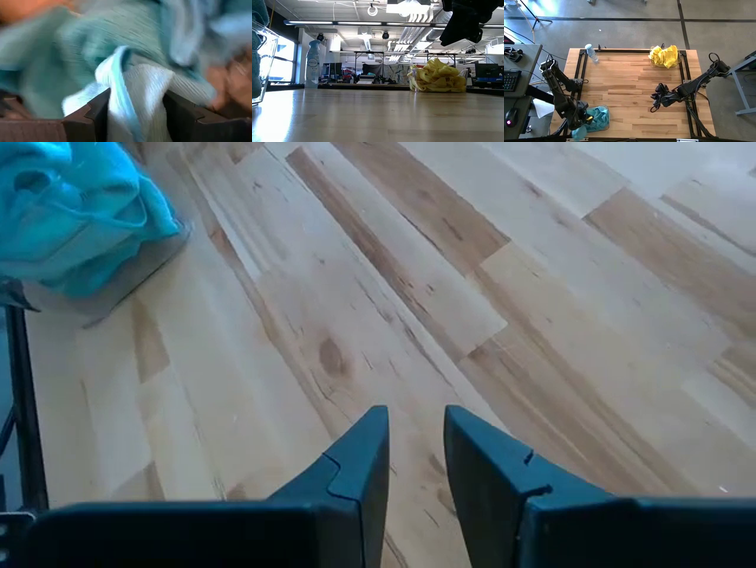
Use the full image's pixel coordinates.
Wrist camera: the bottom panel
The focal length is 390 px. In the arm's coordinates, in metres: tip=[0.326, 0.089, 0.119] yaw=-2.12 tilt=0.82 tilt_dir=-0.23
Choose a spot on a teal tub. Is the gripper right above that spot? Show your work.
Teal tub: at (82, 213)
Where the gripper would land: (472, 472)
Gap right in the picture ≈ -0.268 m
Gap up in the picture ≈ 0.187 m
Picture right, in the arm's axes = (cos(yaw), sin(yaw)) = (cos(-2.12), sin(-2.12)) = (-0.522, -0.853)
Picture up, in the arm's axes = (-sin(yaw), cos(yaw)) = (0.853, -0.522)
Move = gap right * picture right + gap up * picture up = -0.268 * (-0.522, -0.853) + 0.187 * (0.853, -0.522) = (0.299, 0.131) m
Goal = tip + move = (0.326, 0.089) + (0.299, 0.131) = (0.625, 0.220) m
Distance to move = sqrt(0.299^2 + 0.131^2) = 0.326 m
Lined up (within 0.02 m)? 0.326 >= 0.02, so no
